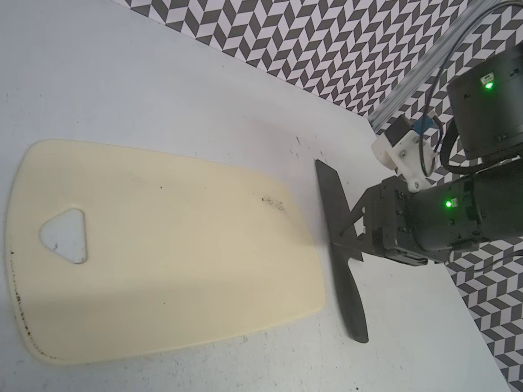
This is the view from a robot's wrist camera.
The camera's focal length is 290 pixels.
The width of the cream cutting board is 0.201m.
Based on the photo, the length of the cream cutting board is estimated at 0.322m.
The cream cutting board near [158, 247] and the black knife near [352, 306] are 0.257m apart.
